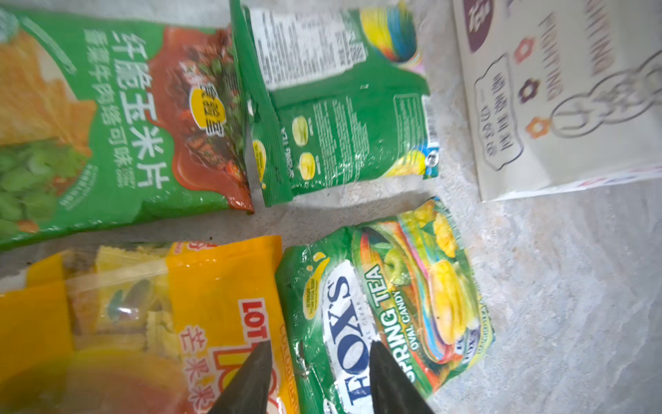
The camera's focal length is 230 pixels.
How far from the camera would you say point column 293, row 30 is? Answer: Close to 6.3 in.
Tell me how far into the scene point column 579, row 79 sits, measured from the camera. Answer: Roughly 5.5 in from the viewpoint.
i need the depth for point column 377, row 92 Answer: I'd say 6.4 in.
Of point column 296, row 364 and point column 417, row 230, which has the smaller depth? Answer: Point column 296, row 364, I think.
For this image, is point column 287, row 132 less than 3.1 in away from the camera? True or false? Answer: False
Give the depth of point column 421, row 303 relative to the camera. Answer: The camera is 5.9 in from point column 421, row 303.
